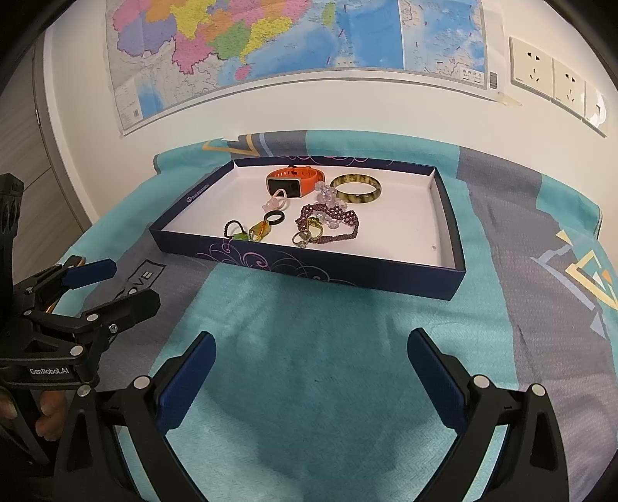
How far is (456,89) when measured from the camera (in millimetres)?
226

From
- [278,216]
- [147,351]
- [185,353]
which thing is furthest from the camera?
[278,216]

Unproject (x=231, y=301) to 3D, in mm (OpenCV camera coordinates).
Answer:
(-62, 27, 176)

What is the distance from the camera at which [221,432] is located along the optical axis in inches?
4.16

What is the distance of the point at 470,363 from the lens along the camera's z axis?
117 millimetres

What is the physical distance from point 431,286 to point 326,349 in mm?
82

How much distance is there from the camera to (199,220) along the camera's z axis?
0.265m

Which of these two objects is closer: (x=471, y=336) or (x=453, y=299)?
(x=471, y=336)

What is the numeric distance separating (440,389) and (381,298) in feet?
0.307

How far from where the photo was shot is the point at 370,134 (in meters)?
0.326

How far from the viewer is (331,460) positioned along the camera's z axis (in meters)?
0.092

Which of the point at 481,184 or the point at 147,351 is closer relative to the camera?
the point at 147,351

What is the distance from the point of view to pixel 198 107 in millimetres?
378

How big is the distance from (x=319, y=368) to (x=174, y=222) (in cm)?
23.0

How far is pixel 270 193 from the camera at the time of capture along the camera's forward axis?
0.909 feet

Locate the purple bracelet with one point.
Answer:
(331,220)

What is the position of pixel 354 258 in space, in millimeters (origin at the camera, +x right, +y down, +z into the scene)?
(28, -5, 152)

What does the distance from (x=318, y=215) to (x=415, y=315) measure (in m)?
0.133
